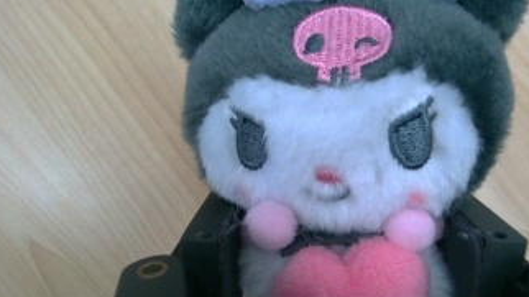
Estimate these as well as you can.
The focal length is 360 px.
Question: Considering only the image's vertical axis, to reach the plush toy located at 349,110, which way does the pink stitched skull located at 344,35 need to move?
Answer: down

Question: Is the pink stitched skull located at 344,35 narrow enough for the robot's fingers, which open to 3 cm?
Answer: yep

